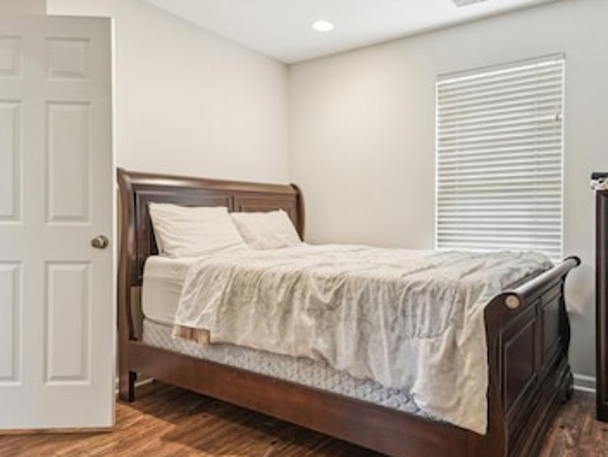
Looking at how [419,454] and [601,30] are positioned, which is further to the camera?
[601,30]

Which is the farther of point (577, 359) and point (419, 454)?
point (577, 359)

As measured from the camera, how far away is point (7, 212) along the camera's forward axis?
8.63ft

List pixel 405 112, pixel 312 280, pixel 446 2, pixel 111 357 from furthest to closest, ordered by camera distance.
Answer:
pixel 405 112, pixel 446 2, pixel 111 357, pixel 312 280

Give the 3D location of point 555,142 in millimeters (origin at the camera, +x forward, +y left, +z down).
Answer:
(3095, -1766, -597)

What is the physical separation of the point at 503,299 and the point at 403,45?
2.92 meters

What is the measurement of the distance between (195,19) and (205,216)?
155cm

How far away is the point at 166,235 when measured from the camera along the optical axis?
10.3 feet

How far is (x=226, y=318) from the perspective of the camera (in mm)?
2428

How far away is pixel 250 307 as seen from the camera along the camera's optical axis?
2344 mm

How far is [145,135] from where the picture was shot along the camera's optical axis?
3432 mm

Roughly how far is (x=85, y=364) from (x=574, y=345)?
3.06 metres

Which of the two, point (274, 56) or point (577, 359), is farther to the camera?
point (274, 56)

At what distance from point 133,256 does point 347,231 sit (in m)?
1.85

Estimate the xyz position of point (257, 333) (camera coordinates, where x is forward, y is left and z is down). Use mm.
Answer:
(2293, 219, 527)

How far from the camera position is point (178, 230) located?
317 cm

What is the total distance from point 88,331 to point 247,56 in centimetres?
274

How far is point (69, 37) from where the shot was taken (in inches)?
104

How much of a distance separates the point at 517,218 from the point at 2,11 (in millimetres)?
3520

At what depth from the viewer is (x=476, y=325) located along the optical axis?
1.57m

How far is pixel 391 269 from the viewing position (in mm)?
2136

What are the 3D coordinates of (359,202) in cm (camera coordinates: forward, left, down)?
(411, -51, -22)

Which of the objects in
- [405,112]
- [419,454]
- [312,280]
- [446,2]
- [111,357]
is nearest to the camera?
[419,454]
